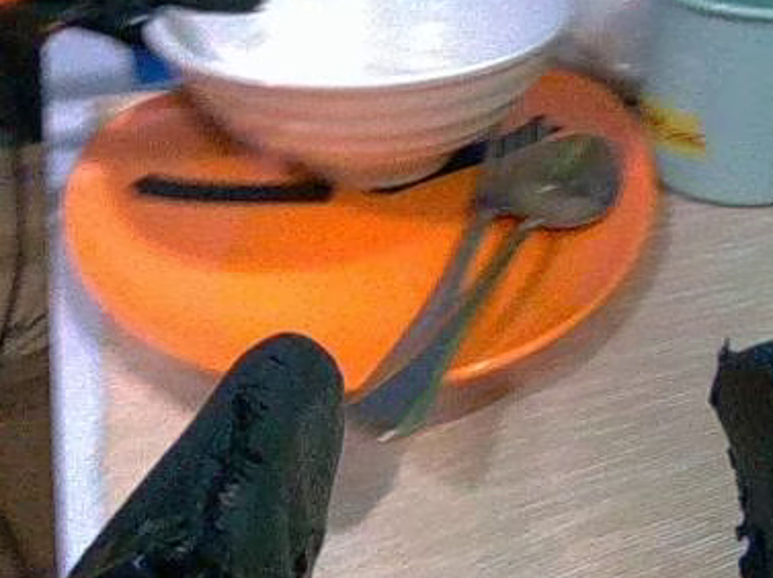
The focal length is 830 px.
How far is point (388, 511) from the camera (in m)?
0.218
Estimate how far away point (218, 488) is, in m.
0.068
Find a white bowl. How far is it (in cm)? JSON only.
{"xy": [386, 50], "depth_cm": 38.3}
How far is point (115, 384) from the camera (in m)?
0.260
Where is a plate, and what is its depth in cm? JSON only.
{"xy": [204, 279], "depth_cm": 28.4}
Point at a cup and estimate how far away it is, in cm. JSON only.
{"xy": [755, 37], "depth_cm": 28.6}
